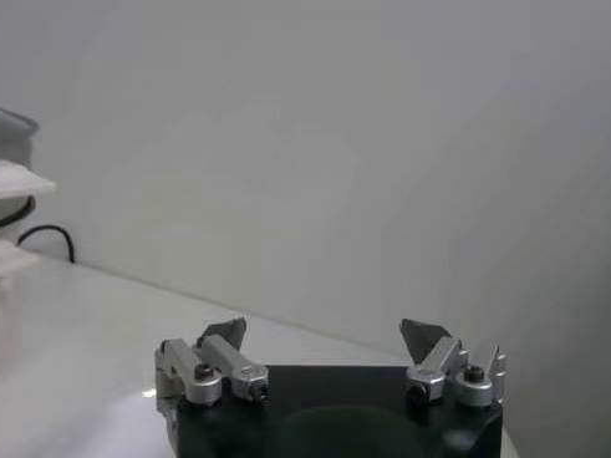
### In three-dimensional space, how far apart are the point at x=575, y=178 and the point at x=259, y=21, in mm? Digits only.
424

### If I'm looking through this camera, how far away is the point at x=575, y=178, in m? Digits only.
0.473

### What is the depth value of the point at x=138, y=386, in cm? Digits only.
39.6

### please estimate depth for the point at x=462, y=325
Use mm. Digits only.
537

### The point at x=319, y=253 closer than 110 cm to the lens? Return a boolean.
true

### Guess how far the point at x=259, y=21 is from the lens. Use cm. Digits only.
50.6

